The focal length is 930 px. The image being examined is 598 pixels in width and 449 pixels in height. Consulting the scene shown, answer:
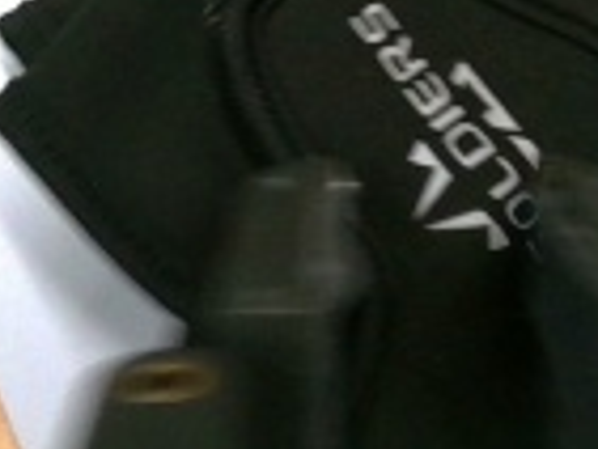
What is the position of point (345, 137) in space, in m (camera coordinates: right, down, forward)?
(0.007, -0.012, 0.128)

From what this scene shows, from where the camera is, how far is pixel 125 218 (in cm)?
12.4

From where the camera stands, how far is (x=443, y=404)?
10.4 cm

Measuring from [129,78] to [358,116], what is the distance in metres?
0.036

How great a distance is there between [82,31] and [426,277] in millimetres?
67

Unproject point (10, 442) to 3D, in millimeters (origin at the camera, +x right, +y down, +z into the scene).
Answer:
(-44, 34, 147)

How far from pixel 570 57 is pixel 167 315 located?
0.225 ft

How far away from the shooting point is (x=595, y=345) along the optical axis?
0.078 meters

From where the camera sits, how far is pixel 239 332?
0.246 ft

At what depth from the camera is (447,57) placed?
134mm

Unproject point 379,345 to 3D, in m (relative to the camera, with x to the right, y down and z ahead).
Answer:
(0.010, 0.014, 0.109)

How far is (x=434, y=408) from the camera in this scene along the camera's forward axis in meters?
0.104

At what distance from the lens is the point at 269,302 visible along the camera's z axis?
76 millimetres

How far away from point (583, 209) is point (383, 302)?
0.030 meters

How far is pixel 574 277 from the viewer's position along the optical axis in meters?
0.082

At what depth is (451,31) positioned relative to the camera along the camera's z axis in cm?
13.8
